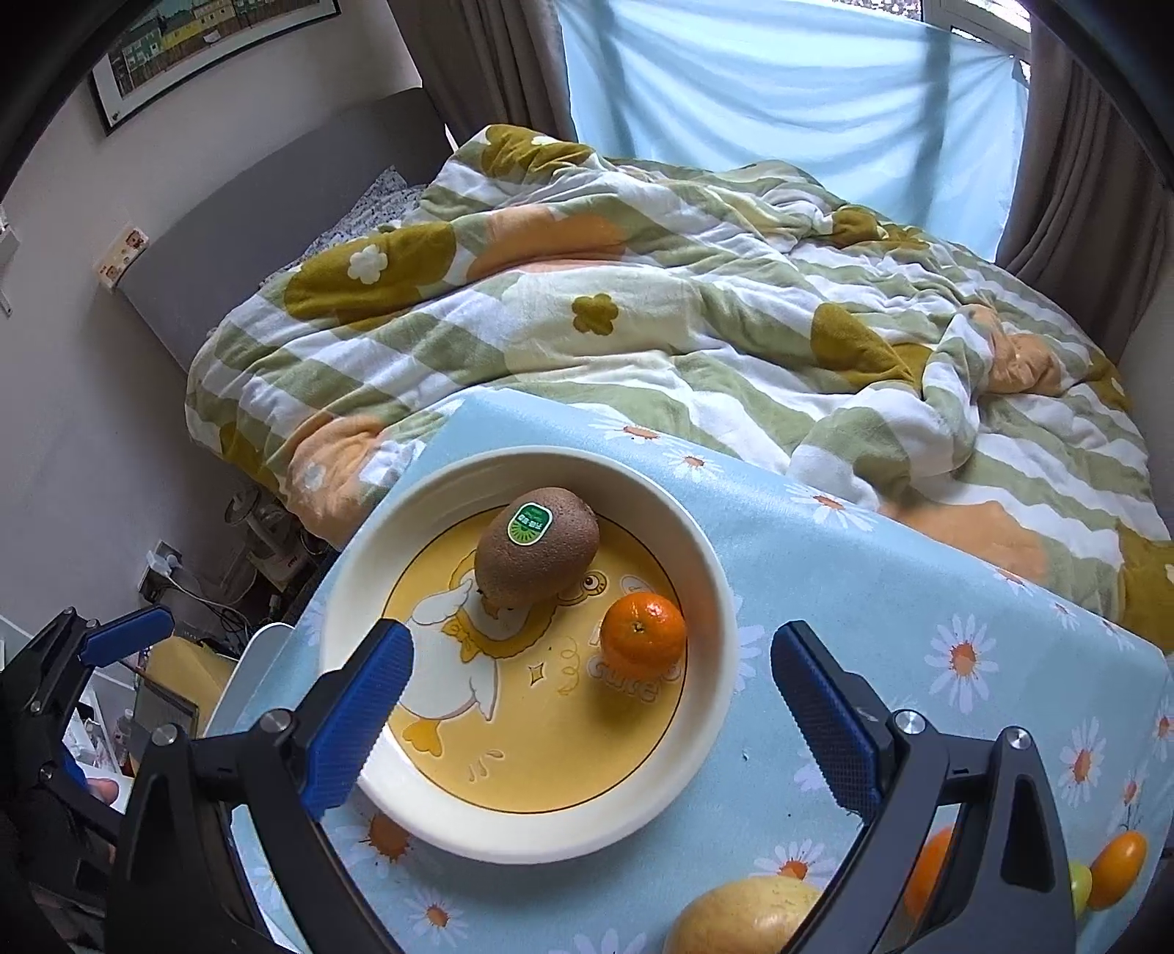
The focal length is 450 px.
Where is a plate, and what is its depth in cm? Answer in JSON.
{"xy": [515, 750], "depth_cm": 18.4}
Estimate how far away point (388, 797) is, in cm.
15.3
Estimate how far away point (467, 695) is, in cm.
20.1
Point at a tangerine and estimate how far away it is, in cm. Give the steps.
Location: (642, 630)
Edge pixels: (600, 635), (685, 635)
Size in pixels = 685 − 600 = 85 px
Physical size ≈ 3.5 cm
Depth = focal length × physical size / size in pixels = 450 × 3.5 / 85 = 18.5 cm
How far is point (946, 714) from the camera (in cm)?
15.6
